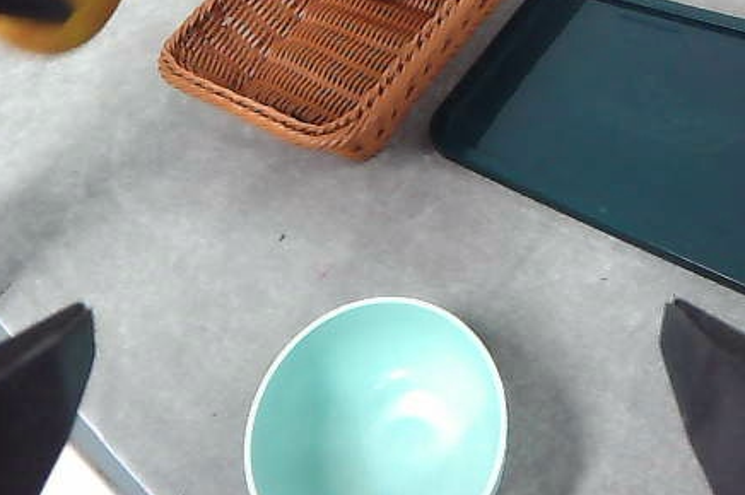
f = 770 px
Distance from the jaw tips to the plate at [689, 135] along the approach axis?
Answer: About 29.7cm
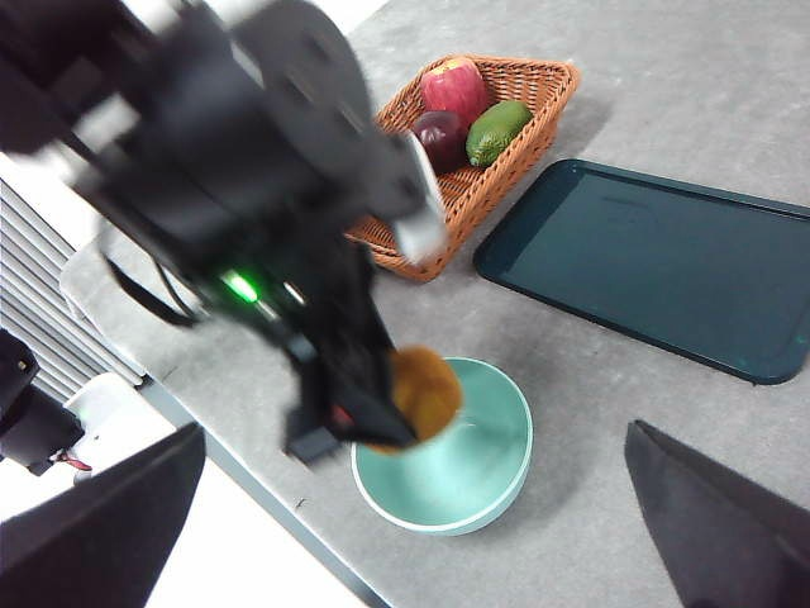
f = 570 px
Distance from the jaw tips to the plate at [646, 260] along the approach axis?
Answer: About 34.1cm
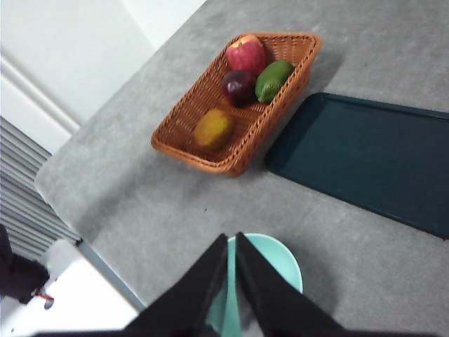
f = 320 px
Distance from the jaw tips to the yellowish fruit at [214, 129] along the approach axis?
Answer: About 38.1cm
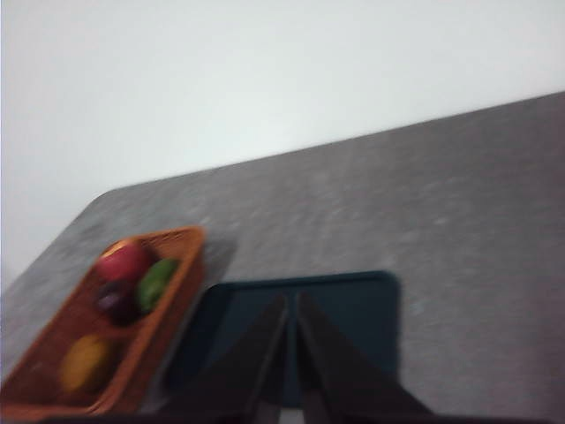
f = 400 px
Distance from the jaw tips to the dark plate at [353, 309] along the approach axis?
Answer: About 26.5cm
